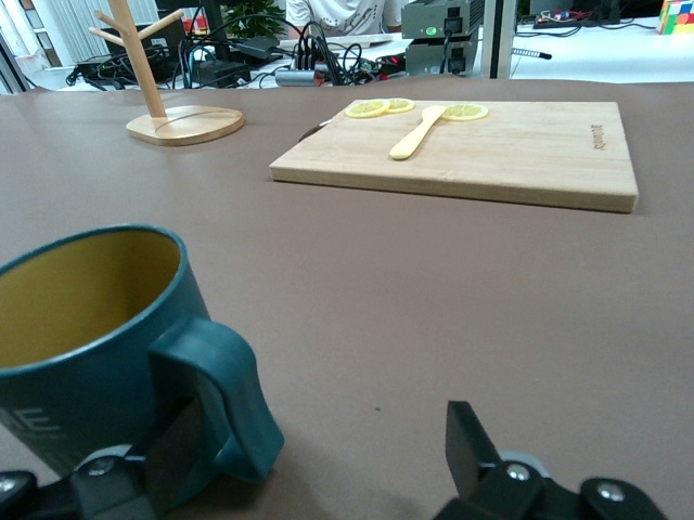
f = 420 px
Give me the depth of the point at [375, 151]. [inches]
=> 17.2 in.
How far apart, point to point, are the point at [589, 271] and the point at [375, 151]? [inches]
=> 9.6 in.
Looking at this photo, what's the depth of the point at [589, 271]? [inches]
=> 10.7 in.
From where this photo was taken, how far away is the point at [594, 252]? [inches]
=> 11.3 in.
